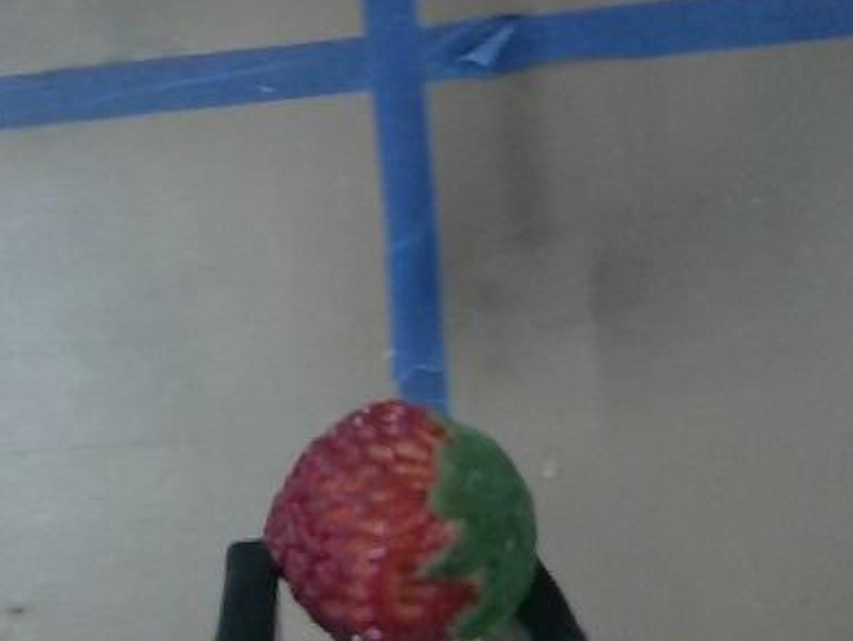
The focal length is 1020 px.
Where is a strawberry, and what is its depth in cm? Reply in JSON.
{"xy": [402, 523], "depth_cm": 12.2}
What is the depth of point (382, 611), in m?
0.122
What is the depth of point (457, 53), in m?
0.186
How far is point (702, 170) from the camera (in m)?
0.190
